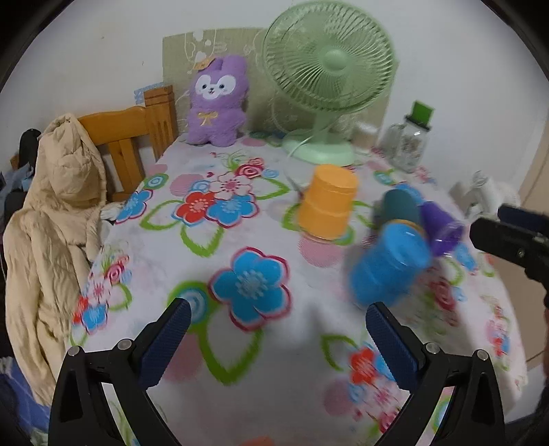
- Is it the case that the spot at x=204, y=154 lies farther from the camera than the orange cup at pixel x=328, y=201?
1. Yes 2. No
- 1. Yes
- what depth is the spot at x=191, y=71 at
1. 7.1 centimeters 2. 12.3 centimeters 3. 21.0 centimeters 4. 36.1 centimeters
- 4. 36.1 centimeters
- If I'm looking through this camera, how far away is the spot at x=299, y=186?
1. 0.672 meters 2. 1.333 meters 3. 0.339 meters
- 3. 0.339 meters
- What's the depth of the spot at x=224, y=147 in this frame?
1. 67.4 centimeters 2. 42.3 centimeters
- 2. 42.3 centimeters
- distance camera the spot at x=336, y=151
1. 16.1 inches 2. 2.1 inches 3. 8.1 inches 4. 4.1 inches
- 1. 16.1 inches
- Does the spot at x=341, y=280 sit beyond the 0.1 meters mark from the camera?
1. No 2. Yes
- 2. Yes
